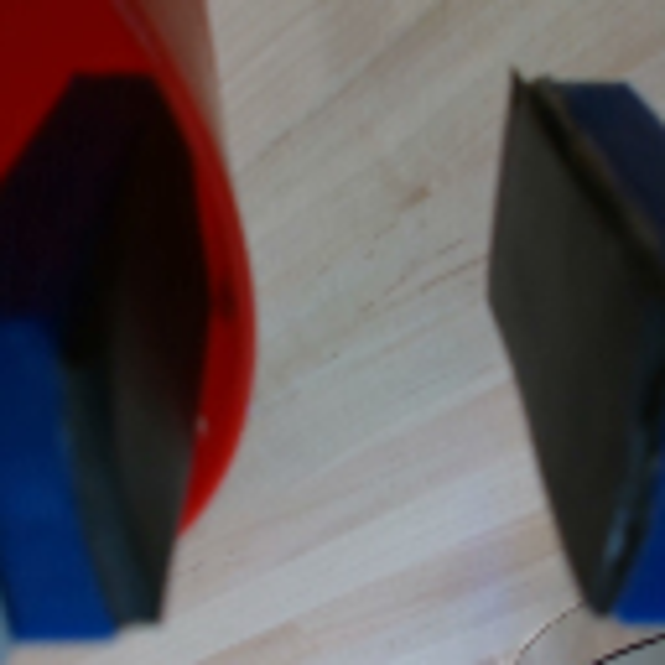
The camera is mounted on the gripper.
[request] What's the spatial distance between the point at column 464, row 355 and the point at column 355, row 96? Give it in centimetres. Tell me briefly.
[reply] Best guess: 7.1 centimeters.
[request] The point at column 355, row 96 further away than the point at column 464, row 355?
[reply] No.
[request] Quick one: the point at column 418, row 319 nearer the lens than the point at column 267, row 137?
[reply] No.
